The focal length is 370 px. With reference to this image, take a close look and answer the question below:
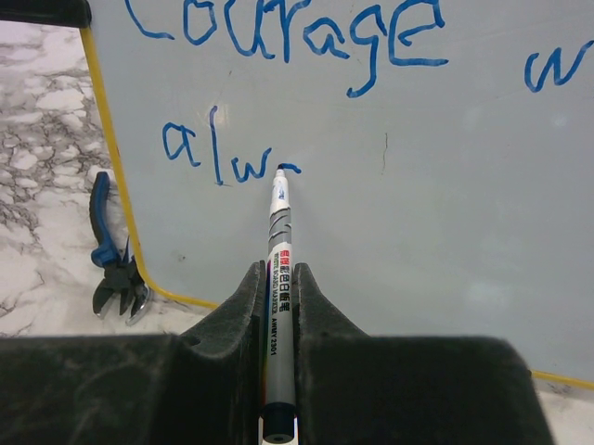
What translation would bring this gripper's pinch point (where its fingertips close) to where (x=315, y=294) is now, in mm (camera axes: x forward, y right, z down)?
(-39, 10, 1)

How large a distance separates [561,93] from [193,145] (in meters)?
0.173

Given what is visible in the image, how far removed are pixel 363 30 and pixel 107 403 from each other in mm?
159

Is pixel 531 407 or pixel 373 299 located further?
pixel 373 299

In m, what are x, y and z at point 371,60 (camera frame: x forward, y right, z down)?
(0.156, 0.031, -0.071)

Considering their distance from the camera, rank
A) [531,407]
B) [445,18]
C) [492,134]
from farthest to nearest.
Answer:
[492,134], [445,18], [531,407]

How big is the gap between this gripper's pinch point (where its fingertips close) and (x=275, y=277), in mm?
17

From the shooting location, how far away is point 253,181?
0.203m

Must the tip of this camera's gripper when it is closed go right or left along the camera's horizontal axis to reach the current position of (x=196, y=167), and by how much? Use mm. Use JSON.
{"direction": "left", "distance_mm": 53}

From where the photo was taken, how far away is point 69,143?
39.0 cm

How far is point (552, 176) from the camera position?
0.546ft

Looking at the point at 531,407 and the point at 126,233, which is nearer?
the point at 531,407

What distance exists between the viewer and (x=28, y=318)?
0.286 m

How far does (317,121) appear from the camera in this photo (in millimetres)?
176

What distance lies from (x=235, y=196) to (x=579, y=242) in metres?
0.184

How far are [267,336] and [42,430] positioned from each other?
0.079 metres

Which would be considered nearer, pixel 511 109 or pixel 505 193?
pixel 511 109

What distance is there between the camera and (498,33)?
0.459ft

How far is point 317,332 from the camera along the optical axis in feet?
0.270

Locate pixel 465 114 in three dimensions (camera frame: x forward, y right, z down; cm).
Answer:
(15.9, 7.3, -4.9)

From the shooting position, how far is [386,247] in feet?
0.683

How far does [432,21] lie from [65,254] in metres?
0.329

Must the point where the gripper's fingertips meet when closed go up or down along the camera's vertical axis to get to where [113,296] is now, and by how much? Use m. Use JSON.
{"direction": "down", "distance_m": 0.038}

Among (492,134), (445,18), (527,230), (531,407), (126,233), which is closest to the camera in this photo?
(531,407)

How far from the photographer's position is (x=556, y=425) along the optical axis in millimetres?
242

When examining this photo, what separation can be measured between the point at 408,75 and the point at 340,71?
3.0 centimetres

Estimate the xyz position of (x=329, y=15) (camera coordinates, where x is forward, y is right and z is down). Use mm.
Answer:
(150, 12, -87)
